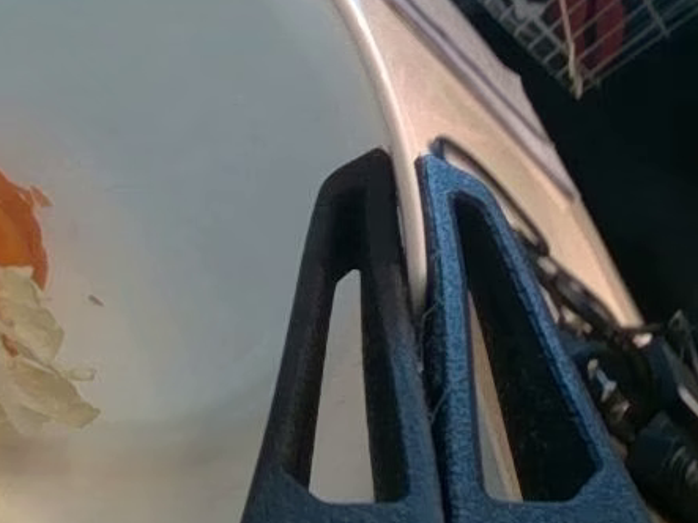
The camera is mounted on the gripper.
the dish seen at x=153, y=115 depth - 15.2 cm
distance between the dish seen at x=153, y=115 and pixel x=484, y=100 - 65.0 cm
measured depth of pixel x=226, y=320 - 15.8 cm
